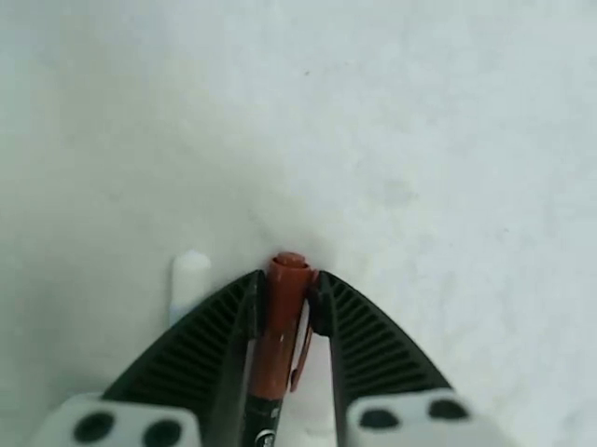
<question>The spot at (242, 123) is it farther from camera than the spot at (110, 402)? Answer in JSON.</question>
<answer>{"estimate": true}</answer>
<question>what is distance of the spot at (121, 41) to the camera
Use millimetres. Answer in JSON.</question>
<answer>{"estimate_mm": 131}</answer>
<question>At what distance from the camera does the spot at (436, 135) appear (millimetres)? Answer in JSON.</question>
<answer>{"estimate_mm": 127}</answer>
<question>What is the depth value of the spot at (290, 58) (millimetres)? Answer in JSON.</question>
<answer>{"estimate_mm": 129}</answer>
<question>how far is it the spot at (459, 353) to the spot at (290, 58)
Use millimetres. Answer in JSON.</question>
<answer>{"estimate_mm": 110}</answer>
<question>Work out how far the spot at (408, 356) is from the camera's viewpoint. Use millimetres. Answer in JSON.</question>
<answer>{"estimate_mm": 94}</answer>
<question>Tell me the distance from the viewpoint to the spot at (459, 353). Use millimetres. Answer in JSON.</question>
<answer>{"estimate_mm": 142}</answer>
